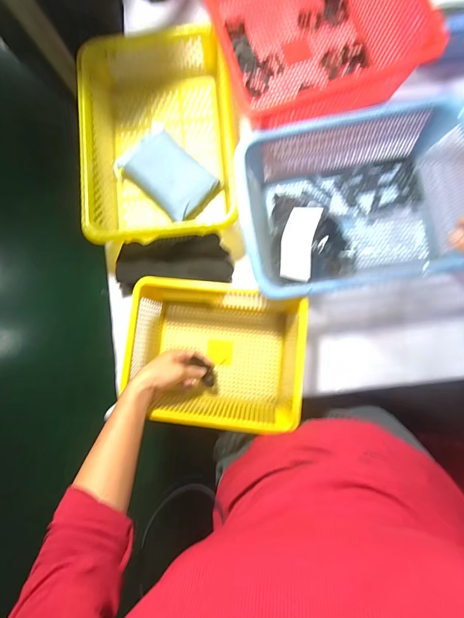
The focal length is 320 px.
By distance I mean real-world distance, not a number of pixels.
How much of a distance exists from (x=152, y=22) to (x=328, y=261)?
62.9 centimetres

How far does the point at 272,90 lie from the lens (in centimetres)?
60.7

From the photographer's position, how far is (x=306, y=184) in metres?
0.574

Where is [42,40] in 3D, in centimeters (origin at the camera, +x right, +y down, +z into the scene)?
(-29.6, -41.8, 49.2)

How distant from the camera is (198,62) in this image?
59.4 cm

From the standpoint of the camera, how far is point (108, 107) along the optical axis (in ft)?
2.042

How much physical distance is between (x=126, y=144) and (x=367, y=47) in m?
0.492

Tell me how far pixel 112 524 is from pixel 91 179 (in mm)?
498

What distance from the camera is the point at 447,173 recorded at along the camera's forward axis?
508mm

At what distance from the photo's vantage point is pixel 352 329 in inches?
21.38

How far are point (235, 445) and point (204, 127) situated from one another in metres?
0.585

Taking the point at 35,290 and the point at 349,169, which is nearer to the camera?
the point at 349,169

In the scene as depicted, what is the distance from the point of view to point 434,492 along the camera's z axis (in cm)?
33.4

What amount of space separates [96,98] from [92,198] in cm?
24.3

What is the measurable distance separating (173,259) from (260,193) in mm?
200

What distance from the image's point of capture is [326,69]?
600mm

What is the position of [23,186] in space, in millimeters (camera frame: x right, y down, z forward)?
(-1050, -617, 1594)

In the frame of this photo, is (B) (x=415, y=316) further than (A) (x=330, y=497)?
Yes

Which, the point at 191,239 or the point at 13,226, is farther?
the point at 13,226

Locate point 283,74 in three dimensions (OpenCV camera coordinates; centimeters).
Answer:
(10.0, -45.5, 61.1)

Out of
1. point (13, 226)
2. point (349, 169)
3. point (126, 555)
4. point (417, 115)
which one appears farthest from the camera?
point (13, 226)

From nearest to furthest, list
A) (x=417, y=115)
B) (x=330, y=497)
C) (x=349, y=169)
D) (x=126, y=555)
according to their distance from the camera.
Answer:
(x=330, y=497) → (x=126, y=555) → (x=417, y=115) → (x=349, y=169)

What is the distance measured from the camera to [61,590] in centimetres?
26.4
